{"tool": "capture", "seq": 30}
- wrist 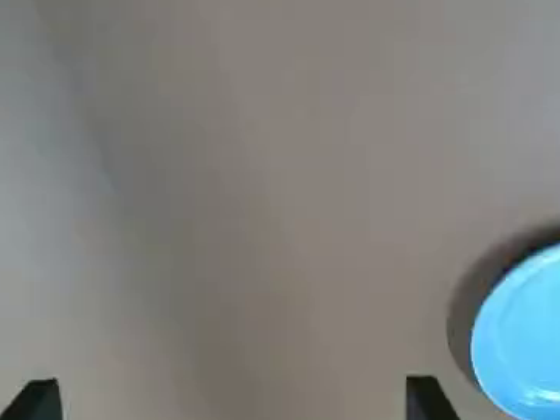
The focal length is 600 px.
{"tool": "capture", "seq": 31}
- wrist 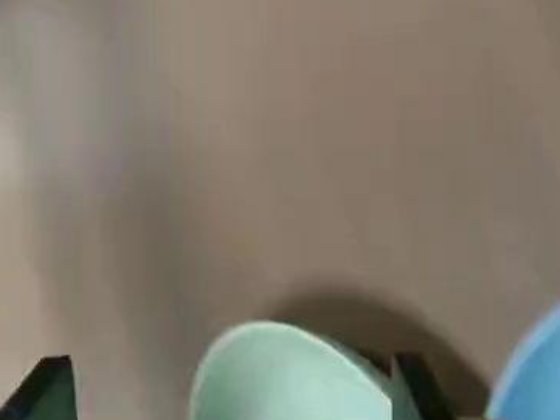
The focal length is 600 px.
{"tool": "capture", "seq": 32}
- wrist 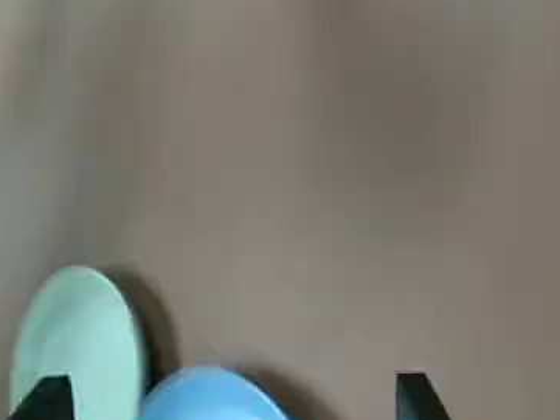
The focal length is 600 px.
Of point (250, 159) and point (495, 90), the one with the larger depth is point (250, 159).
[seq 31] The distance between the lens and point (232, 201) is 34.8 centimetres.
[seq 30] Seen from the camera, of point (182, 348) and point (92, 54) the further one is point (182, 348).
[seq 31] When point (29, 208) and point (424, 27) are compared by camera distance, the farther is point (29, 208).
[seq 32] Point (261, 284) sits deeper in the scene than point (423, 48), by 6.0 centimetres.
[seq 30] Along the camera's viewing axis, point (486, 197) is 49.2 centimetres out.
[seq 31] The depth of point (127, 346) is 47.4 centimetres.
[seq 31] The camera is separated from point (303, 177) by 29.9 centimetres.
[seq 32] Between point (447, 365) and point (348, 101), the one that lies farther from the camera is point (348, 101).
